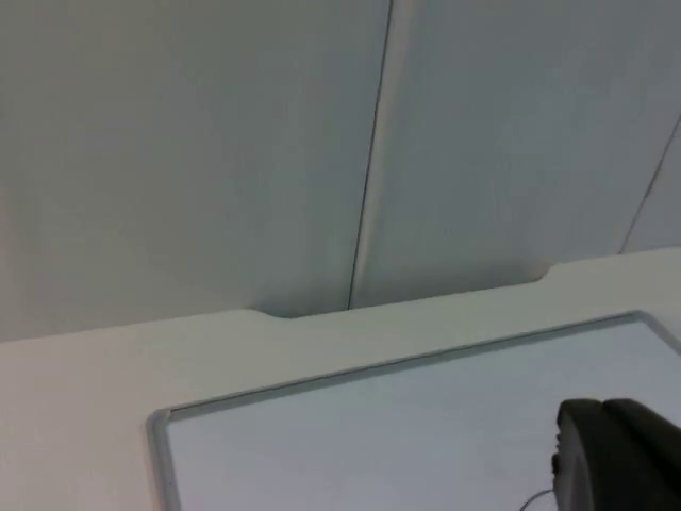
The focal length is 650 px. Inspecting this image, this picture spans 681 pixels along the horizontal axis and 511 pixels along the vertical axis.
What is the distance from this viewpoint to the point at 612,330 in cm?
76.8

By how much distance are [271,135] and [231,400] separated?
0.25 metres

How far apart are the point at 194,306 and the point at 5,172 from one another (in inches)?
9.26

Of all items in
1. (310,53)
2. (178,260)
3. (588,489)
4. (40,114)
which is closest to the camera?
(588,489)

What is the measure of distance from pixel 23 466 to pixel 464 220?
51.4cm

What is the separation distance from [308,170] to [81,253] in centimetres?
22.9

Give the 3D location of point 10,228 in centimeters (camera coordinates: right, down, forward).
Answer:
(-29.4, -3.4, 57.9)

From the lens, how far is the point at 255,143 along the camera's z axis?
60.5 cm

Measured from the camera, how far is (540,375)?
0.69 m

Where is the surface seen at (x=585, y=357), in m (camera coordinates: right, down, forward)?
(0.265, 0.099, 0.724)

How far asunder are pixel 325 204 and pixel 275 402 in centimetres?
20.8

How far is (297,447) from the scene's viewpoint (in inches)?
23.01

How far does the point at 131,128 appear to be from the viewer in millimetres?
555

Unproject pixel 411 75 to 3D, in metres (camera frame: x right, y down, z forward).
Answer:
(0.062, -0.180, 0.613)

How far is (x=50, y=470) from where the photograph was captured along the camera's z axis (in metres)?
0.55

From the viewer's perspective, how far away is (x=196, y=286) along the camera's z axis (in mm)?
694

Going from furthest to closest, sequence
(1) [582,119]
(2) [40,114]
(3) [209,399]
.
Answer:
(1) [582,119] > (3) [209,399] > (2) [40,114]

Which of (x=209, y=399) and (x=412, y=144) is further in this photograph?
(x=412, y=144)

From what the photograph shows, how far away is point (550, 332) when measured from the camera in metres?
0.75

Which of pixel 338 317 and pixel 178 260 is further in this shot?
pixel 338 317

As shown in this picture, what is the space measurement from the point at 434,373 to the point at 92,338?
13.88 inches

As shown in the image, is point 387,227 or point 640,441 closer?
point 640,441

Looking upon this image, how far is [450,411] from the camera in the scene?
2.091 feet
